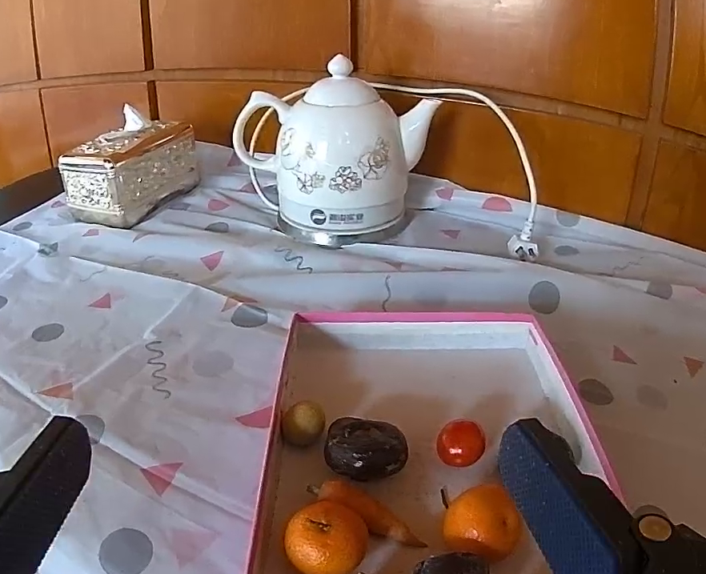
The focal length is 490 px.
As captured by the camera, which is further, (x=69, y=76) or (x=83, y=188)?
(x=69, y=76)

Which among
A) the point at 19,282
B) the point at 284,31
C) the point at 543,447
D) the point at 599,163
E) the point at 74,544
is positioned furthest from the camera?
the point at 284,31

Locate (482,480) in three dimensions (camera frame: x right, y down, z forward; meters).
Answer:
(0.077, 0.112, 0.265)

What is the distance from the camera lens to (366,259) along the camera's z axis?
0.47 meters

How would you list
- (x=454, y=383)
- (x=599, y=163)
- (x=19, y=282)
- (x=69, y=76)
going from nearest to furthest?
1. (x=454, y=383)
2. (x=19, y=282)
3. (x=599, y=163)
4. (x=69, y=76)

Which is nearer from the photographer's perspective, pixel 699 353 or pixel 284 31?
pixel 699 353

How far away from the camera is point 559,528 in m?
0.08

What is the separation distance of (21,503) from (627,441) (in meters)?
0.34

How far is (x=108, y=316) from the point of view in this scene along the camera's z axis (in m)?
0.40

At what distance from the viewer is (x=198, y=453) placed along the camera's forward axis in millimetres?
276

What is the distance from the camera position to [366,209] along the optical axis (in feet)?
1.69

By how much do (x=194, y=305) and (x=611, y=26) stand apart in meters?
0.54

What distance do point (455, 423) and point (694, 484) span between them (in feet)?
0.60

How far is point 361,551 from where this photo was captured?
0.661 feet

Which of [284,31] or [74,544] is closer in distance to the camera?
[74,544]

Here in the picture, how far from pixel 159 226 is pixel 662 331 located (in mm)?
569

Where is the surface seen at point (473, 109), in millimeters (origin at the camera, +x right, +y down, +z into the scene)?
(152, -215, 564)

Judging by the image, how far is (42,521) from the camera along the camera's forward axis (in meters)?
0.07

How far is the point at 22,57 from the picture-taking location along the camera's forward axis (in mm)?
841

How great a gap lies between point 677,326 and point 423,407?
11.39 inches

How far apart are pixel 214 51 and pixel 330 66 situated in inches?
11.15

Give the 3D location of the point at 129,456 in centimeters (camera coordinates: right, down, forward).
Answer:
(-13.4, 10.5, 26.5)

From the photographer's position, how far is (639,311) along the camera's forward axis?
0.42 meters
